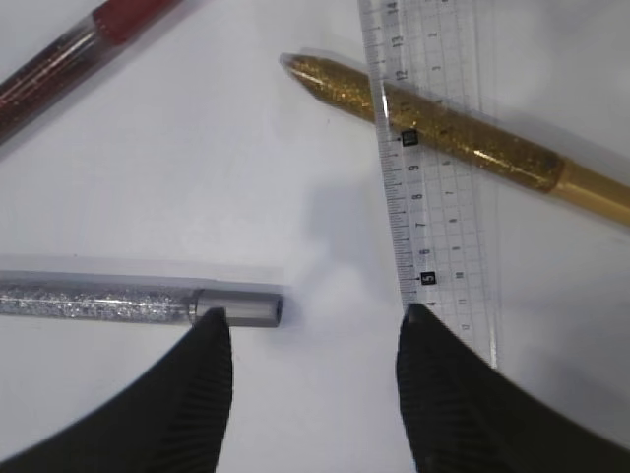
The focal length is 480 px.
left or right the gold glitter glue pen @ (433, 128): right
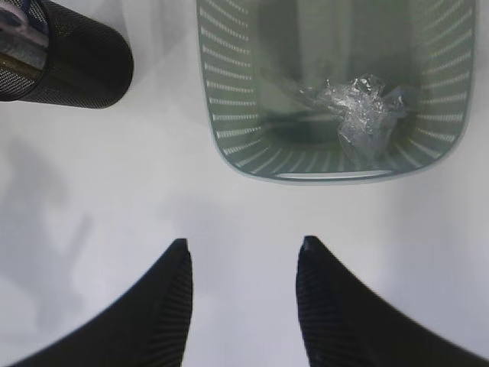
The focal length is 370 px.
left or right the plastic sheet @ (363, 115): right
